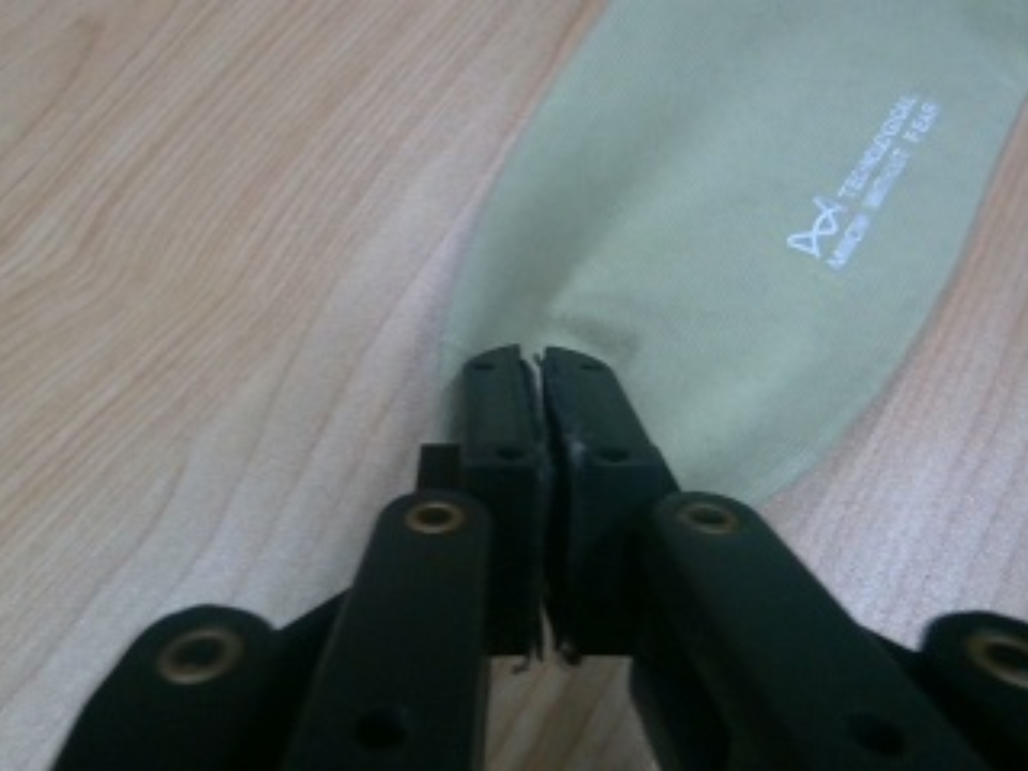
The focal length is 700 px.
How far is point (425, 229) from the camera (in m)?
0.133
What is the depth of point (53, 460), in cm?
12.1
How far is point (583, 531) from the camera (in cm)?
7.5
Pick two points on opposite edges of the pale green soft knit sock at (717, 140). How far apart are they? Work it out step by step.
True size ≈ 8.0 cm
Endpoints: (579, 53), (943, 283)
Apparent size = √((943 - 579)² + (283 - 53)²) = 431 px
